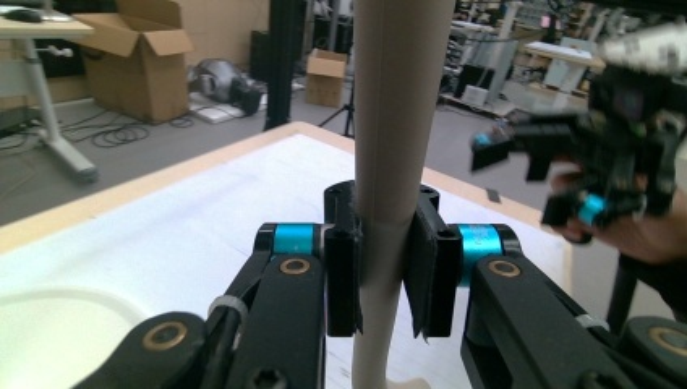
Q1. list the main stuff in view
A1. gripper jaws, beige rod-like object, white-topped table, cardboard boxes, cables, a tripod, a hand with a second gripper device

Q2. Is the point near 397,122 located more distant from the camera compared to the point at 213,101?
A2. Nope.

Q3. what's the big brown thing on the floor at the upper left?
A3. an open cardboard box

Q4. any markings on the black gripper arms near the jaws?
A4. Each arm has a shiny blue band near the jaw and a brass-colored ring around a pivot.

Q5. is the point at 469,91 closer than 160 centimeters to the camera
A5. Nope.

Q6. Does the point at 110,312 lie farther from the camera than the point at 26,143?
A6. Nope.

